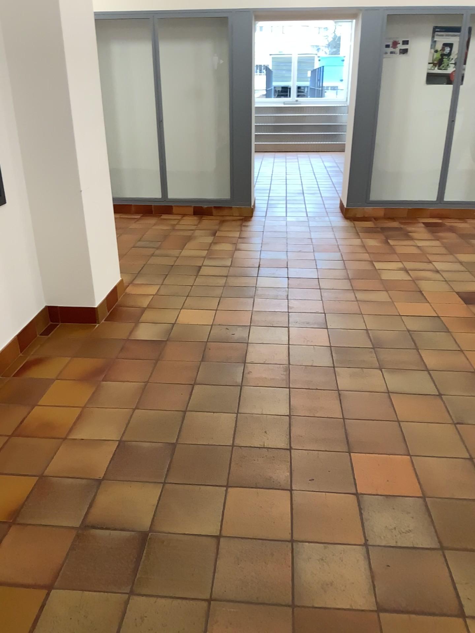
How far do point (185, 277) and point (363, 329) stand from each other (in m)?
1.60

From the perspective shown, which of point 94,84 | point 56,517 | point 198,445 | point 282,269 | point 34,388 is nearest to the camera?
point 56,517

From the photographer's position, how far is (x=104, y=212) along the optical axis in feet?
11.7

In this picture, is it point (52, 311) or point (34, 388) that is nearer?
point (34, 388)

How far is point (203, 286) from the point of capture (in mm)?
4133

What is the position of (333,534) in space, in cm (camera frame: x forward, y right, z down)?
(186, 34, 79)

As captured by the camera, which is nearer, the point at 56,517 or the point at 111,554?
the point at 111,554

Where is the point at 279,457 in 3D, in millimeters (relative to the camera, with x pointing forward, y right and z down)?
(2246, 184, 631)

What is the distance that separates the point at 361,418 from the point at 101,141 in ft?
8.02

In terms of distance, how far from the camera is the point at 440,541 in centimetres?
182

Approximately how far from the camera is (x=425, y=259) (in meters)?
4.75

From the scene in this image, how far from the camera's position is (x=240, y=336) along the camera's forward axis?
3.32 metres

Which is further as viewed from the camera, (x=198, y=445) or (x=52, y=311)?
(x=52, y=311)

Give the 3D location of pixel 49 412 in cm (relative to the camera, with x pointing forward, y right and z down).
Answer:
(254, -90, 50)

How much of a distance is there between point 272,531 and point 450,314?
2.34m

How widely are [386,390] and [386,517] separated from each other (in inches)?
35.2

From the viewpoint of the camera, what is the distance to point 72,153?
3105 mm

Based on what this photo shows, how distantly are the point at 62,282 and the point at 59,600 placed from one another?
7.07 ft

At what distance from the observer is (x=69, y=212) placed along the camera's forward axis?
10.6 feet

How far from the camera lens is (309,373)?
289 cm

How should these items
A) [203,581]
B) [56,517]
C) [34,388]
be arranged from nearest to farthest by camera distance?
[203,581], [56,517], [34,388]

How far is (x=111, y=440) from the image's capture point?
7.72 feet

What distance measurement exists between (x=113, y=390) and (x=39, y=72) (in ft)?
5.93
